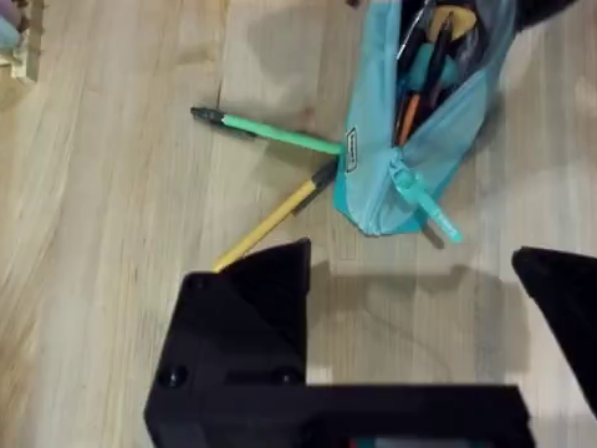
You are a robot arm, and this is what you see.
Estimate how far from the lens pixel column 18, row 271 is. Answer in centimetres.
41.8 centimetres
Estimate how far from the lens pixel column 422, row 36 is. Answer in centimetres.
36.4 centimetres
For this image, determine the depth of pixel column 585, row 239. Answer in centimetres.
34.6 centimetres
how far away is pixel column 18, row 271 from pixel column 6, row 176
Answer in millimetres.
95 millimetres
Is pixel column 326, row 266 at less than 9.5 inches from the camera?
no
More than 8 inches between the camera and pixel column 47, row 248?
yes
